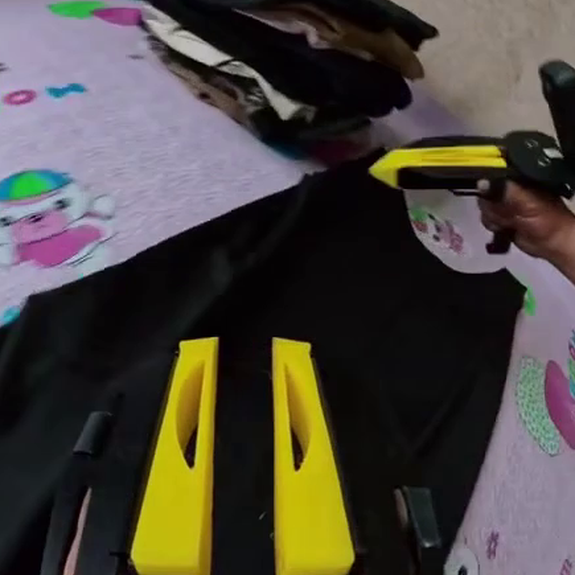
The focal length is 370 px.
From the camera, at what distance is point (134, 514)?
0.060m

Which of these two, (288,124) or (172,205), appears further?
(288,124)

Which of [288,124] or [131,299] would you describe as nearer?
[131,299]

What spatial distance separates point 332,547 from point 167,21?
0.622 m

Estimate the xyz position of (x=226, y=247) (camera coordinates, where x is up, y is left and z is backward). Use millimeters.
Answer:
(38, 56, -346)

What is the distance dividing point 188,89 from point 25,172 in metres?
0.299

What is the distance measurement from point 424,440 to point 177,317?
245 millimetres

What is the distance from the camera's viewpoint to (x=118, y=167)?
355 millimetres

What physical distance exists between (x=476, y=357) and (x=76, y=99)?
0.592 metres

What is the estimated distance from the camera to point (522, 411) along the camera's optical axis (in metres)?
0.425

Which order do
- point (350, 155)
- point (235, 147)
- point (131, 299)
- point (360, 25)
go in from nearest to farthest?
point (131, 299), point (360, 25), point (235, 147), point (350, 155)

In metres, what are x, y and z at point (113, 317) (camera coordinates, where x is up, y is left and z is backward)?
(-0.019, 0.126, -0.252)

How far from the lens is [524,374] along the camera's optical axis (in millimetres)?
474

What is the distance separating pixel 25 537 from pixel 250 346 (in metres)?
0.211

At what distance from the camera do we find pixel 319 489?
7.0 cm

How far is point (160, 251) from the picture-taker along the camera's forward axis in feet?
0.972

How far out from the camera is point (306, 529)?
6.2 centimetres

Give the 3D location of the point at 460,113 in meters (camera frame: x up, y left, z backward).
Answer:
(0.396, -0.386, -0.751)

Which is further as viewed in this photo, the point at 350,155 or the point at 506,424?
the point at 350,155

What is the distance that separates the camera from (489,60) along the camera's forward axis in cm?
66.7

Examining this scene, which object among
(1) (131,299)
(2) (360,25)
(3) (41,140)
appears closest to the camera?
(1) (131,299)

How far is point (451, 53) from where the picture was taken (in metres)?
0.701

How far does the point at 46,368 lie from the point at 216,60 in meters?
0.419
